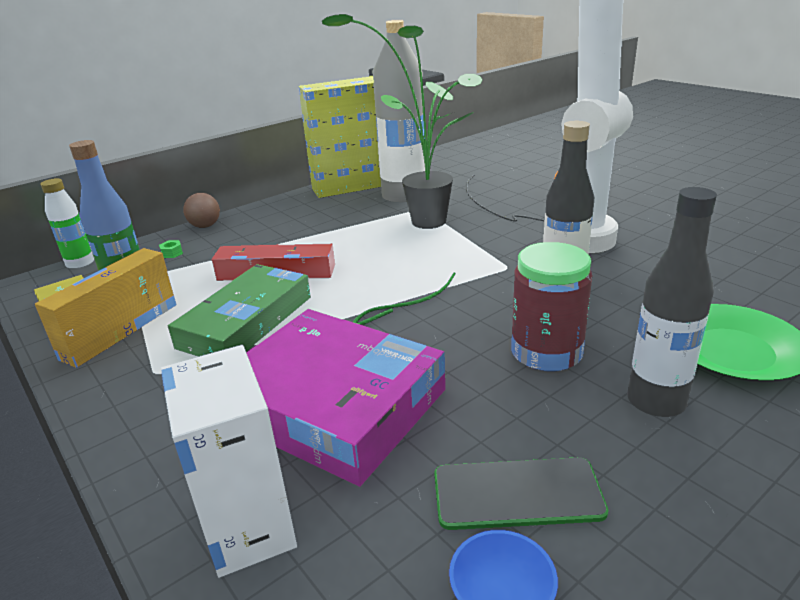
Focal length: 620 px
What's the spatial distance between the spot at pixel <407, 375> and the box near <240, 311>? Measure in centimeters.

Approximately 27.0 centimetres.

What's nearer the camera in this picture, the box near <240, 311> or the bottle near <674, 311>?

The bottle.

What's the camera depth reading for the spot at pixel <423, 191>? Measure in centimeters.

Approximately 101.8 centimetres.

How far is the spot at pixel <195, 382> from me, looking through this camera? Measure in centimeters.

Approximately 47.5 centimetres.

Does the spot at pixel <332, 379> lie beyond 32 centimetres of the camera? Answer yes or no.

Yes.

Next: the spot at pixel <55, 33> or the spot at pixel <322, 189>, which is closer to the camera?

The spot at pixel <322, 189>.

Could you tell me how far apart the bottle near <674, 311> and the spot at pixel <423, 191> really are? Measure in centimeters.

Approximately 52.9 centimetres.

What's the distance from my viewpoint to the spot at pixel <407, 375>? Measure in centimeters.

Approximately 63.1 centimetres.

